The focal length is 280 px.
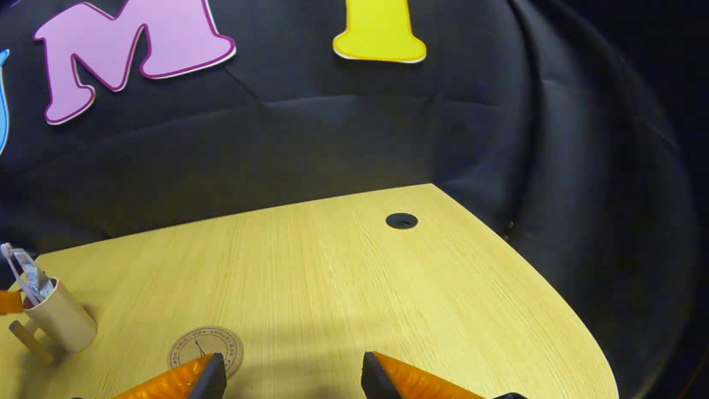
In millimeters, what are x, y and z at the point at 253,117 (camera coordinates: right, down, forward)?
(-156, -158, 411)

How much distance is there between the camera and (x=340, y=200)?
53.7 cm

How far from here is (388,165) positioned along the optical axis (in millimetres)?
542

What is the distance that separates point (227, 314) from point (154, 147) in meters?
0.341

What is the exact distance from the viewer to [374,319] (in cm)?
26.8

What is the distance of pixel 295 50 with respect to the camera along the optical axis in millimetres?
372

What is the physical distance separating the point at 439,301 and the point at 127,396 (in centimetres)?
30.4

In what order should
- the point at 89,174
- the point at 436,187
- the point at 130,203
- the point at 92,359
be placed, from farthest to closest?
1. the point at 436,187
2. the point at 130,203
3. the point at 89,174
4. the point at 92,359

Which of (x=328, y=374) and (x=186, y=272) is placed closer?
(x=328, y=374)

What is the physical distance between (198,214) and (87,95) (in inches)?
14.07

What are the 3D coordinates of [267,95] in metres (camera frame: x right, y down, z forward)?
(-0.127, -0.195, 0.399)

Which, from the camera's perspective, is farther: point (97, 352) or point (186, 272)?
point (186, 272)

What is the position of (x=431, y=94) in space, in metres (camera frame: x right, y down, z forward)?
(0.154, -0.227, 0.477)

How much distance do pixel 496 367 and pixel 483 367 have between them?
1.5cm

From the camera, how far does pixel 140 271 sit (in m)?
0.337

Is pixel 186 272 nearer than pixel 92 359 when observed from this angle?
No

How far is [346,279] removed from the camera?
33.1 cm

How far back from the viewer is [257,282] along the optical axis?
1.070 feet

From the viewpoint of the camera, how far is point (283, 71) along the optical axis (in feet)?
1.264

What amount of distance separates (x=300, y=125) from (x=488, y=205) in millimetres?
457

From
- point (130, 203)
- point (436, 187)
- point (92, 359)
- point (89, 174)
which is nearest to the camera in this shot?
point (92, 359)

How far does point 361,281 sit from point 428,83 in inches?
16.15

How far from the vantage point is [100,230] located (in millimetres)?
411
